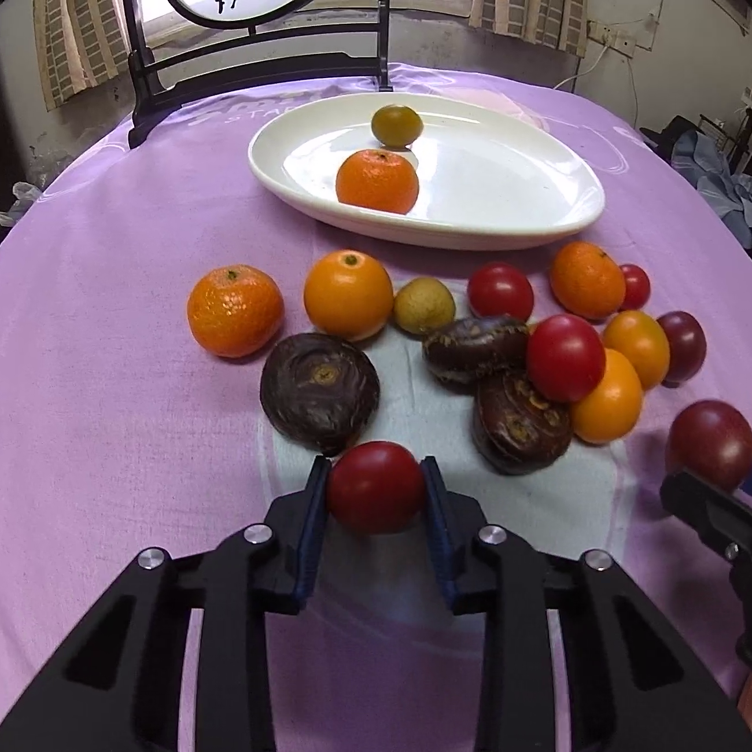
Picture the camera frozen in place: which way must the white plate at column 499, row 184 move to reach the horizontal centre of the image?
left
quick one: in the image, would the white plate at column 499, row 184 go down or up to get to the yellow-green fruit at column 425, row 306?
down
Toward which side of the frame must the white plate at column 499, row 184 be moved to get to the red tomato at column 377, row 494? Say left or right.
left
Which way must the white plate at column 499, row 184 move to reach the dark brown fruit at column 319, row 384, left or right?
left
Using the yellow-green fruit at column 425, row 306 as the origin, is the red tomato at column 377, row 494 up or down along the image's vertical axis?
down
Tell me if the dark brown fruit at column 319, row 384 is up or down from the white plate at column 499, row 184 in this photo.
down
Is the dark brown fruit at column 319, row 384 under 0.02 m wide?
no
hey, quick one: if someone slid the white plate at column 499, row 184 over to the yellow-green fruit at column 425, row 306, would it be getting closer to the camera or farther from it?
closer
